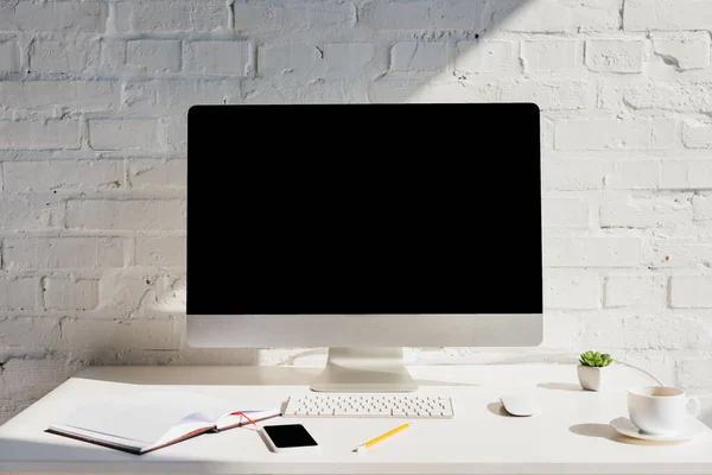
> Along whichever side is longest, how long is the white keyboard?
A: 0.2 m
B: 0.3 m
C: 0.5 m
B
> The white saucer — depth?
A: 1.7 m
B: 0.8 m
A
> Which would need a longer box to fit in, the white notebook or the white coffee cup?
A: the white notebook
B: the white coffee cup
A
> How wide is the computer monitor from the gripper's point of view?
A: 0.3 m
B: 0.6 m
B
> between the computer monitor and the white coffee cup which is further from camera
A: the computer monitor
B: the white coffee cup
A
